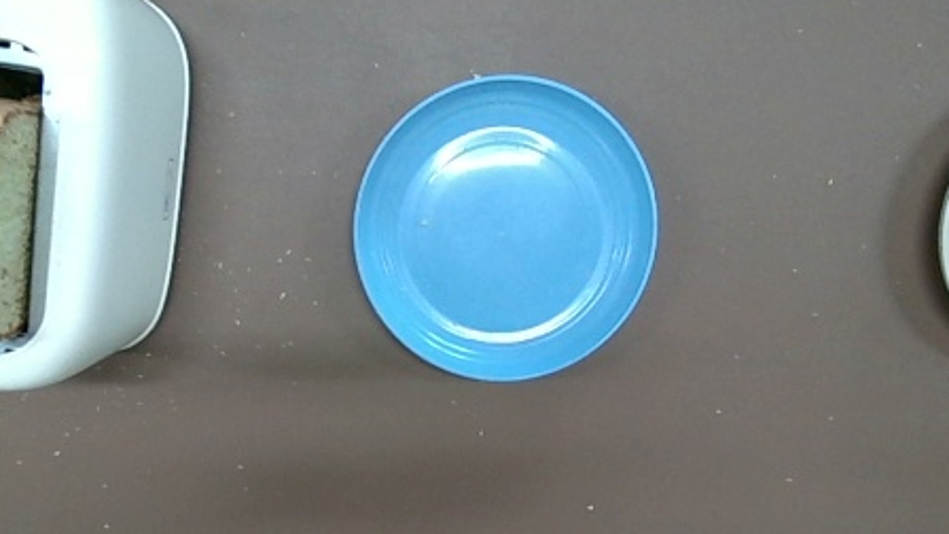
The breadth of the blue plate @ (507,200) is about 0.197 metres.
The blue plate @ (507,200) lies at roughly 0.548 metres from the camera.
